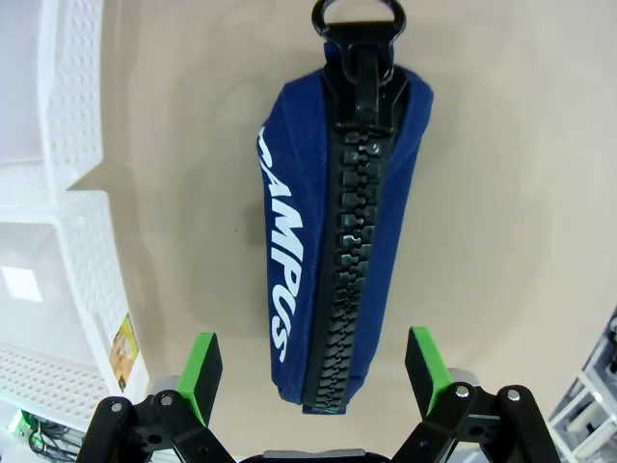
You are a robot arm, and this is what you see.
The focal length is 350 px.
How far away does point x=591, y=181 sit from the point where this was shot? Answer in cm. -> 22.0 cm
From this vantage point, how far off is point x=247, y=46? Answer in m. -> 0.187 m
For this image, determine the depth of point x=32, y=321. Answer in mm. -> 272 mm
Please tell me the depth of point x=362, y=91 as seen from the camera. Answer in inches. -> 4.7 in
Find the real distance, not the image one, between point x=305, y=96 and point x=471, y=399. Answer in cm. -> 12.2 cm
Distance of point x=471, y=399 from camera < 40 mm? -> no
